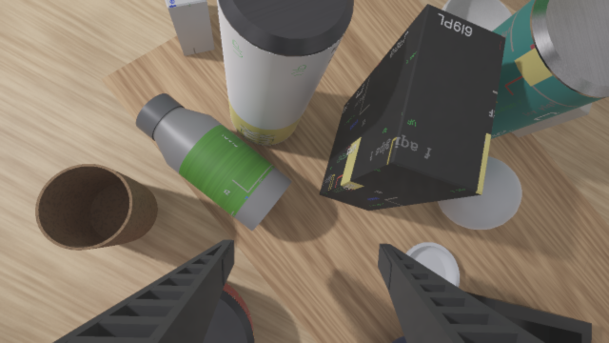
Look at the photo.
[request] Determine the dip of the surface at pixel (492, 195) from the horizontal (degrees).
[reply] 24°
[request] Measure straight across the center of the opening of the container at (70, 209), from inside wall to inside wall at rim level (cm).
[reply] 4.2 cm
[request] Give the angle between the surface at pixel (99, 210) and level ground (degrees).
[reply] 0°
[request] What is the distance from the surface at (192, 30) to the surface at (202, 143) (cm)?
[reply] 8.7 cm
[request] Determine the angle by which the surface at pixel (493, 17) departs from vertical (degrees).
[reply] 18°
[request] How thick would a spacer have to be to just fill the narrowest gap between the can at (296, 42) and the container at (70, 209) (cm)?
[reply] 7.3 cm
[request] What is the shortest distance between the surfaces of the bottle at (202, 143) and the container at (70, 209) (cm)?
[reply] 2.0 cm
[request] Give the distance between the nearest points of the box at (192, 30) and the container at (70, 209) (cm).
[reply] 10.2 cm
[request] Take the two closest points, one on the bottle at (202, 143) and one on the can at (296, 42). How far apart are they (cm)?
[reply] 0.6 cm
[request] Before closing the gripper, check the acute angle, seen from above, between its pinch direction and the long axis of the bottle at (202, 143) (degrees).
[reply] 36°
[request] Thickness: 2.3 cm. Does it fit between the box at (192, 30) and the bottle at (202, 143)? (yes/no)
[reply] yes
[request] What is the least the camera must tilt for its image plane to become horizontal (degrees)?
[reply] 15°
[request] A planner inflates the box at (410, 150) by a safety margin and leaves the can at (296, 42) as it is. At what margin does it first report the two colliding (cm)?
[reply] 3.3 cm
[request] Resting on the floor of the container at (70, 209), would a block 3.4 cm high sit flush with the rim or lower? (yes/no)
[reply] yes
